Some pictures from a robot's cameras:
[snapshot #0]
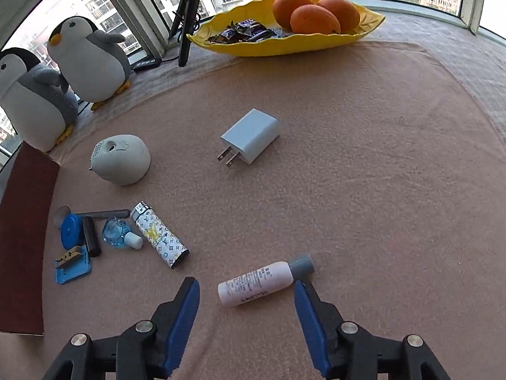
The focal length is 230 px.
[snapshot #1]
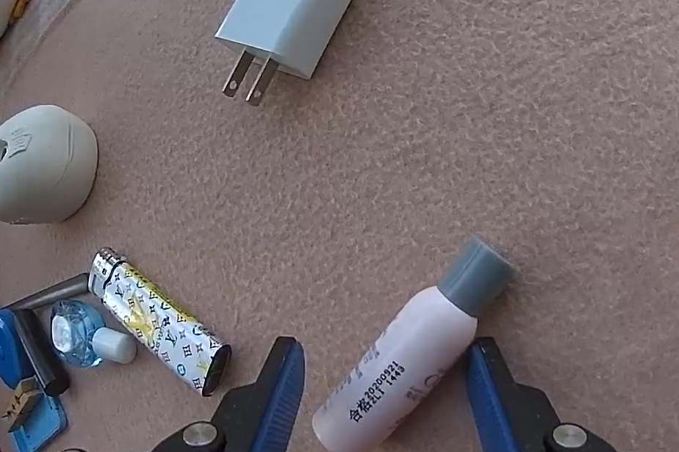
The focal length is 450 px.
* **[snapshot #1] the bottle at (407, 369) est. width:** 0.019 metres
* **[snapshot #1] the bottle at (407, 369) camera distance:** 0.108 metres
